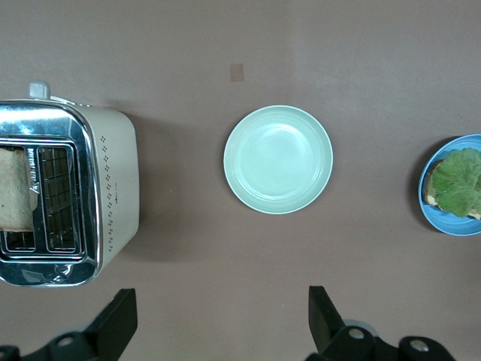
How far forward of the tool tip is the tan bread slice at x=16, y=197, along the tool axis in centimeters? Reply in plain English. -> Close to 20.4 cm.
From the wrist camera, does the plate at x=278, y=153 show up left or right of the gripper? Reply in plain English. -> Right, that's it.
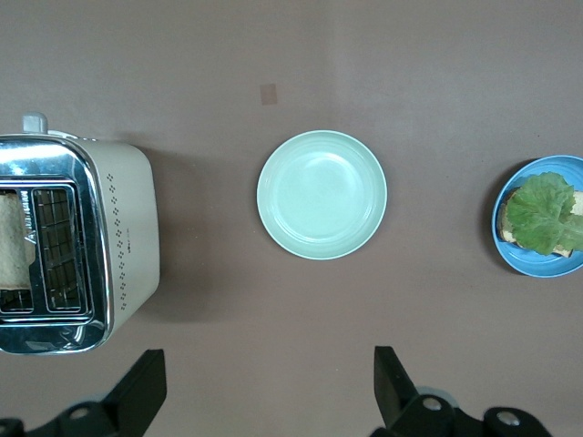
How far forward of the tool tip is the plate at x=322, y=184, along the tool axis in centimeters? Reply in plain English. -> Close to 39.7 cm.
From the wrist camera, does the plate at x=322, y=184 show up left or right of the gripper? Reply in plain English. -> Right, that's it.
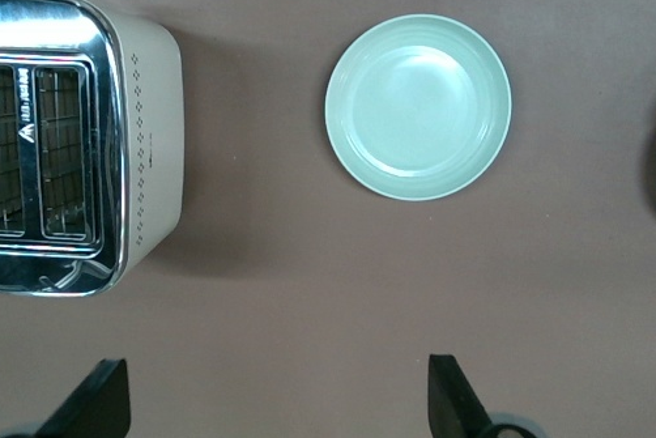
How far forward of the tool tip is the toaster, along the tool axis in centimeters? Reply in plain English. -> Close to 26.1 cm.
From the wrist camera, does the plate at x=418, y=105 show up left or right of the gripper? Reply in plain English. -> Right, that's it.
